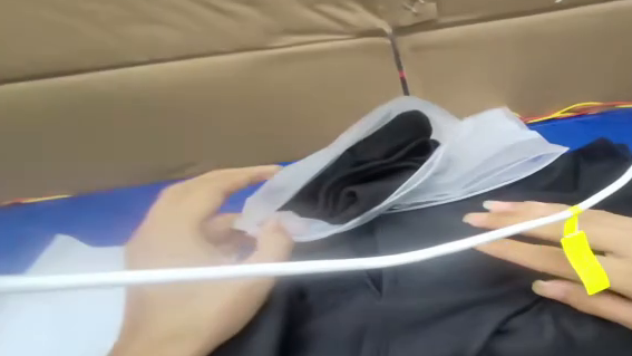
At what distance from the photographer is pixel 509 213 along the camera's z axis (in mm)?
181

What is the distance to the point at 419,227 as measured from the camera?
246 mm

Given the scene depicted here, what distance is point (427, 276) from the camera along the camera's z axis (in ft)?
0.656

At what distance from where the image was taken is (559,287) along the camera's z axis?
14.1cm

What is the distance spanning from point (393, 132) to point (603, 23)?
0.731 ft

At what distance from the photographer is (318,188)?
0.829 ft

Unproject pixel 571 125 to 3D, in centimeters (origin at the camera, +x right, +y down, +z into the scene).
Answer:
(26.5, -8.6, 34.1)

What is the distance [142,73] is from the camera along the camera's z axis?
0.394 metres

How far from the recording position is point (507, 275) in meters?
0.177

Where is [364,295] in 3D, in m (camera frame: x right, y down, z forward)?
(0.024, 0.091, 0.202)

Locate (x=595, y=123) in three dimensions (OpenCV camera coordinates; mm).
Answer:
(291, -90, 333)

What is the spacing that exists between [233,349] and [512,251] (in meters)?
0.165

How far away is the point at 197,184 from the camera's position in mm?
243

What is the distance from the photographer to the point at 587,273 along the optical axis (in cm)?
11.8
